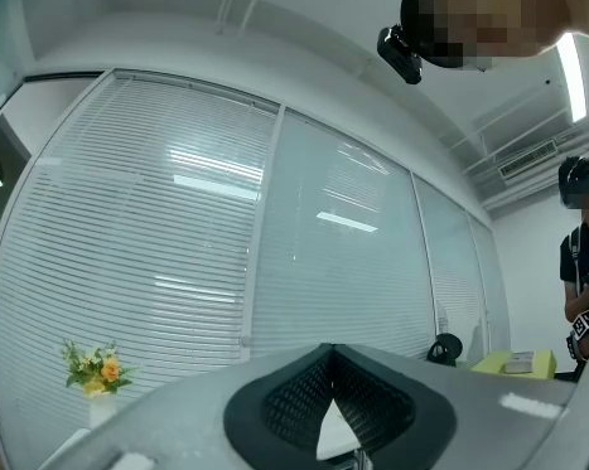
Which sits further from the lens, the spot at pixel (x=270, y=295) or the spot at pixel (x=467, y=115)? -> the spot at pixel (x=467, y=115)
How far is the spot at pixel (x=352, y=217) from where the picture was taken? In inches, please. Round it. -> 37 in
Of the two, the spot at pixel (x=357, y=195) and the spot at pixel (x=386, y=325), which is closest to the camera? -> the spot at pixel (x=386, y=325)
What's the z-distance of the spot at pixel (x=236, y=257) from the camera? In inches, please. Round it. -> 27 in
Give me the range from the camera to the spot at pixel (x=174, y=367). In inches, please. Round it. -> 19 in
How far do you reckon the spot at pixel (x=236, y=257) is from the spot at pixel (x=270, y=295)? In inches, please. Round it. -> 7 in
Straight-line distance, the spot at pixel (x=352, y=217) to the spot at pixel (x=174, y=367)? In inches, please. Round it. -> 38 in
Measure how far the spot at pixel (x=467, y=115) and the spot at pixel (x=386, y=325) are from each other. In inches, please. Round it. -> 106 in
